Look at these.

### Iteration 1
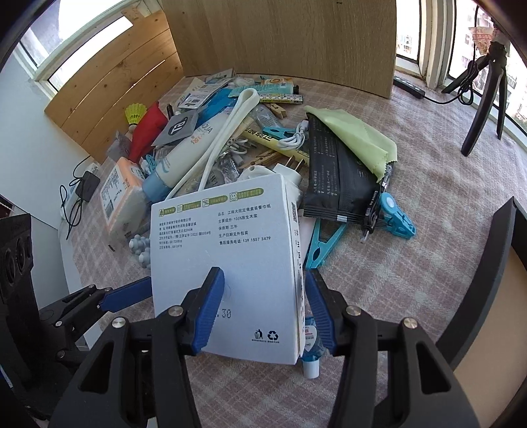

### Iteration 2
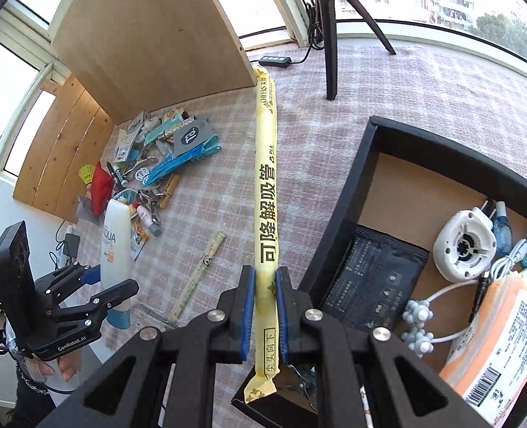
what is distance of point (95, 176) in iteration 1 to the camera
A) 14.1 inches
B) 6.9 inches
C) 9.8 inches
A) 14.1 inches
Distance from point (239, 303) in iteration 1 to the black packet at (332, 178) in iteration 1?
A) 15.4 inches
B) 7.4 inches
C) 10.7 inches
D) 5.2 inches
D) 5.2 inches
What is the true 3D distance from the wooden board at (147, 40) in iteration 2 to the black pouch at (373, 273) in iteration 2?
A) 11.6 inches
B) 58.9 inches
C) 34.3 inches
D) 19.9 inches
D) 19.9 inches
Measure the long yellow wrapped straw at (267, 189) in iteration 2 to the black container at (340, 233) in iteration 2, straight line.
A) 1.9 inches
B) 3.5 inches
B) 3.5 inches
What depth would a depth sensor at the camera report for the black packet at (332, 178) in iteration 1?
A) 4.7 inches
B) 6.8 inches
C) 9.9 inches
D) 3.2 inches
B) 6.8 inches
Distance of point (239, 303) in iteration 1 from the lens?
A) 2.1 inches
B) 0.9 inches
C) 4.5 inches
C) 4.5 inches
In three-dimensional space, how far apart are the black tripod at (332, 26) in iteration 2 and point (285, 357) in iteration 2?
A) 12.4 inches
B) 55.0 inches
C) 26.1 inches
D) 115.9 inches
A) 12.4 inches
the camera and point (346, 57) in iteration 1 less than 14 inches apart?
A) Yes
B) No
A) Yes
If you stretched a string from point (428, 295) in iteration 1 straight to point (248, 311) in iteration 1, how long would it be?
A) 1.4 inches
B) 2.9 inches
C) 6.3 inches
C) 6.3 inches
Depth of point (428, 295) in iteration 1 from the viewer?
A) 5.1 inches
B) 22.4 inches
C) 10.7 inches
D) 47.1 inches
A) 5.1 inches
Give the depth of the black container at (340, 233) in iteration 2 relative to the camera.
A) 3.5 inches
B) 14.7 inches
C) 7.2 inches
C) 7.2 inches
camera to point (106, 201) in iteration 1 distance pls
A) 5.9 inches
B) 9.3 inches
B) 9.3 inches
